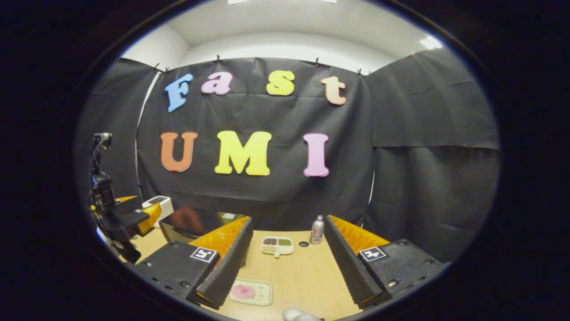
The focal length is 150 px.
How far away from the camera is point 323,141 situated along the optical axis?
2.811ft

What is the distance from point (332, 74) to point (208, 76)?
0.945 m

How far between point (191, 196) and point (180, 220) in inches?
12.36

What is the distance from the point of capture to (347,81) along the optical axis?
86.9cm

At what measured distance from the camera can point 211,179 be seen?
775 millimetres

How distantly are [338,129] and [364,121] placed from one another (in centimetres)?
23.9

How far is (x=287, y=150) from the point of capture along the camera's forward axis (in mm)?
861

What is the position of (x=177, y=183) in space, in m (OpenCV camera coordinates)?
(-0.673, 0.139, 0.683)

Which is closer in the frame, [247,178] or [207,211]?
[207,211]

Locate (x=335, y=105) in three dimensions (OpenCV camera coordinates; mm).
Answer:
(342, -454, 869)

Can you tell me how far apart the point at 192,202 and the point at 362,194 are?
1119 millimetres

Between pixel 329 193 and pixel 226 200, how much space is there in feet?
2.132

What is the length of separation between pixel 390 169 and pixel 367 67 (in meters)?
1.087

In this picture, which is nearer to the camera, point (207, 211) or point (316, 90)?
point (207, 211)

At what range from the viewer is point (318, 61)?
0.876 metres

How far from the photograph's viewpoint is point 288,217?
0.864m

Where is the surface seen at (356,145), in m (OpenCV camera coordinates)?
(0.467, -0.137, 0.872)

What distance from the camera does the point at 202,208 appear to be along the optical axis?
0.729 metres

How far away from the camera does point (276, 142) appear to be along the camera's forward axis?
2.816 feet

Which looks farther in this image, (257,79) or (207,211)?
(257,79)

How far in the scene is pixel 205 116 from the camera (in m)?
0.760
